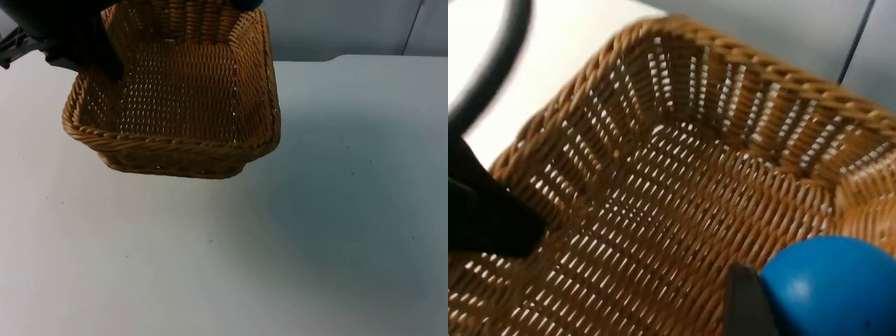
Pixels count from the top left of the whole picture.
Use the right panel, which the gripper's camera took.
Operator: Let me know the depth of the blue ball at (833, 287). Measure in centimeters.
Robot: Approx. 10.4 centimeters
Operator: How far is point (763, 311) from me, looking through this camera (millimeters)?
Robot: Approx. 90 millimeters
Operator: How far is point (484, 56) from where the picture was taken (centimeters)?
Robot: Approx. 47.4 centimeters
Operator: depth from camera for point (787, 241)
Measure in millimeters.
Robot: Approx. 332 millimeters
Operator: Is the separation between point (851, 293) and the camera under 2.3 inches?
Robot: No
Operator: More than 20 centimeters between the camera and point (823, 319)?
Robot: No
